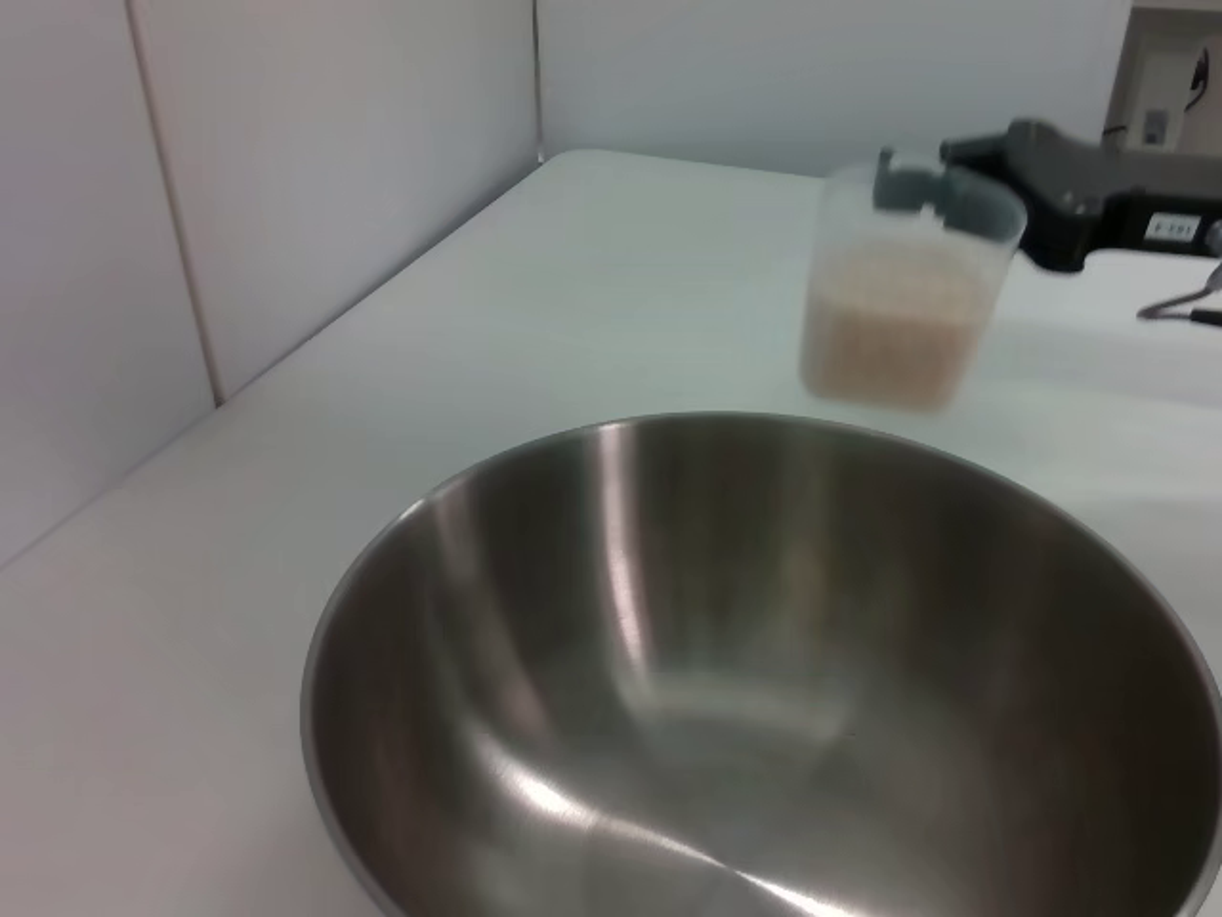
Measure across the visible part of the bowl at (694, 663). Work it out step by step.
Physical span ≈ 22.1 cm
Opposite edges: (308, 665), (1203, 665)
Span in the image = 1203 − 308 = 895 px
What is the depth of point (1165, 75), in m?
1.420
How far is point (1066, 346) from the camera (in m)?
0.594
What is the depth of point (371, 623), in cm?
32.2
